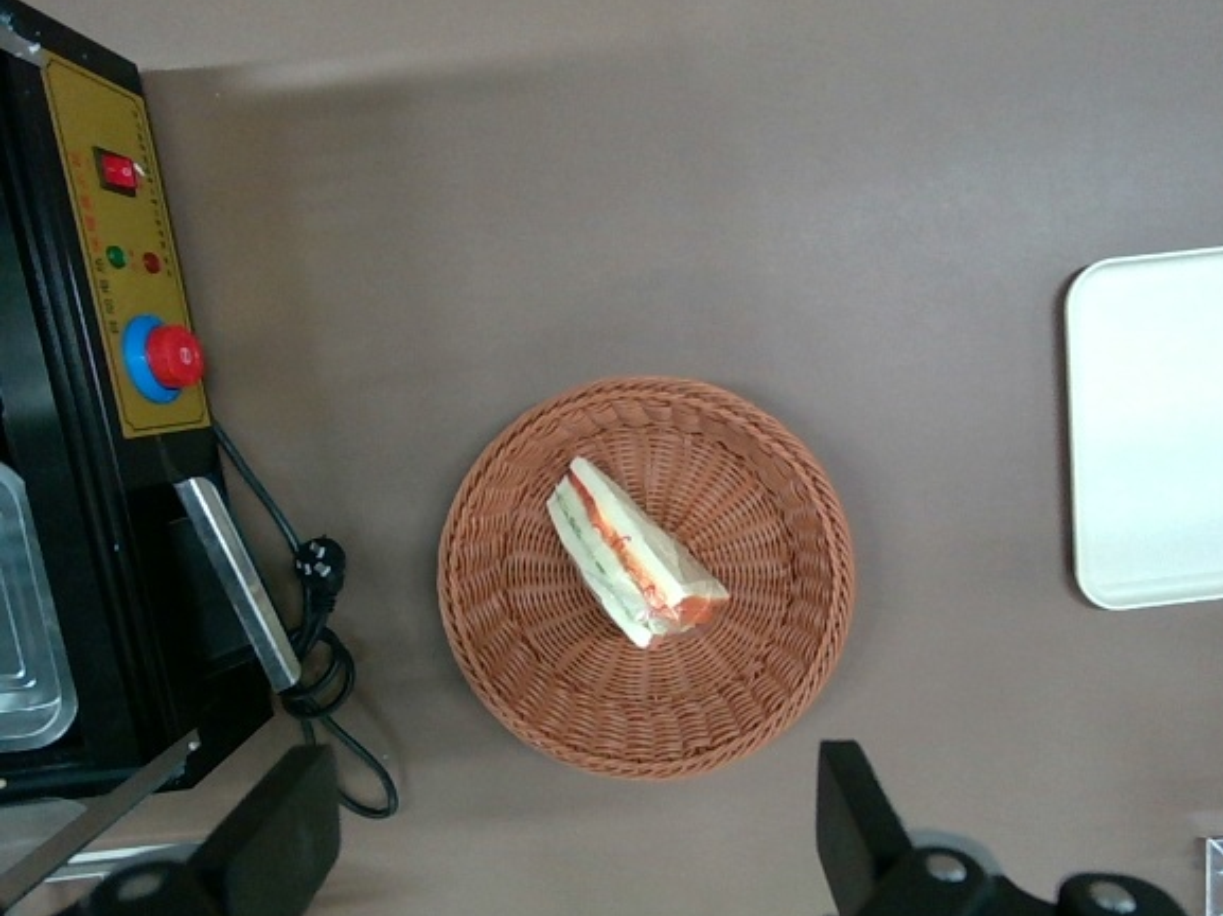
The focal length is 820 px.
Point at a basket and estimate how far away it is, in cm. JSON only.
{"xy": [509, 658], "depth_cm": 61.5}
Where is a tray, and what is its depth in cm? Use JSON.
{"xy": [1219, 425], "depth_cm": 61.8}
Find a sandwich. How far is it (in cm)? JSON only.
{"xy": [628, 552], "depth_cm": 53.2}
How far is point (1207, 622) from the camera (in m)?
0.643
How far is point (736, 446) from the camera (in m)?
0.595
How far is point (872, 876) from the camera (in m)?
0.113
